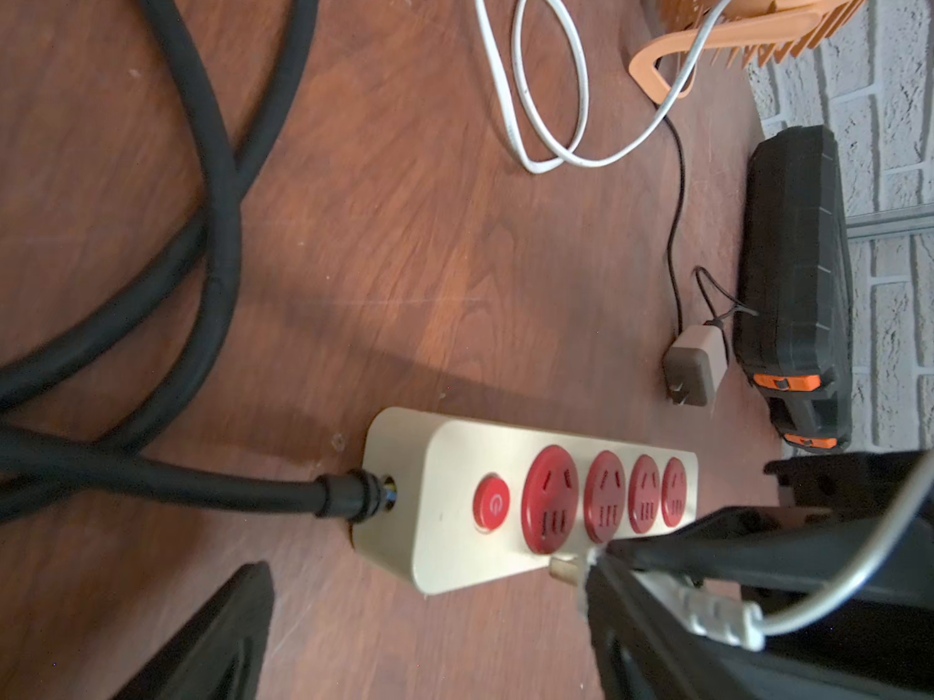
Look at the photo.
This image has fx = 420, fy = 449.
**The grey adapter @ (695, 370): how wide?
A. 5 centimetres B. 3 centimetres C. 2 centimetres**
A. 5 centimetres

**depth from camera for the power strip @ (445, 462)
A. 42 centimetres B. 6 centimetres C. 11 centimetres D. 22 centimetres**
C. 11 centimetres

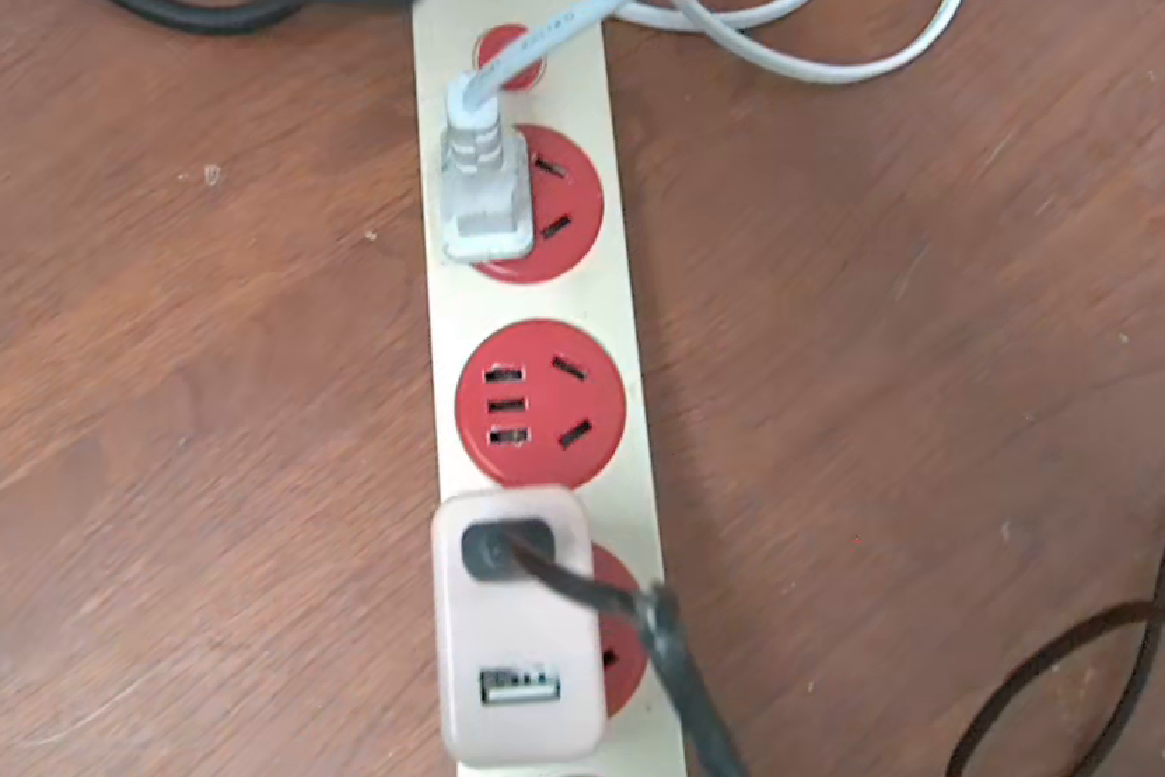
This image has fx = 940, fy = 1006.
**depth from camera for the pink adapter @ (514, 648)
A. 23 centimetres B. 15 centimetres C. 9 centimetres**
B. 15 centimetres

